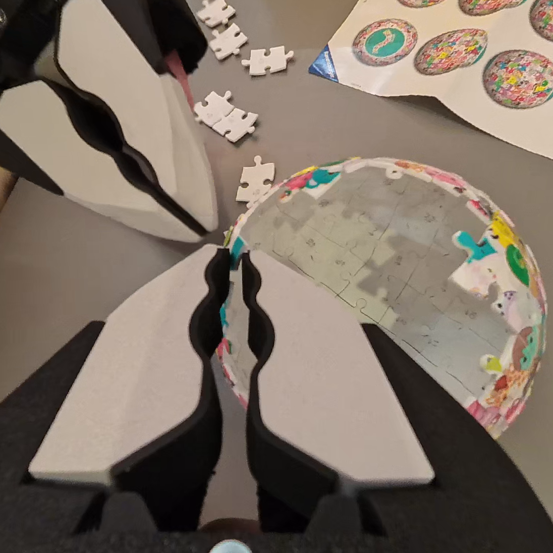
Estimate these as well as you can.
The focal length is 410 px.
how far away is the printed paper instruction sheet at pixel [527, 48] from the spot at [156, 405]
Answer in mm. 337 mm
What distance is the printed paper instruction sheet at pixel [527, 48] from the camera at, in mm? 293 mm
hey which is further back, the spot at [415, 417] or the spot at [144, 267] The spot at [144, 267]
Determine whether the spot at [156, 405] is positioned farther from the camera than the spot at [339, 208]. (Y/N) N
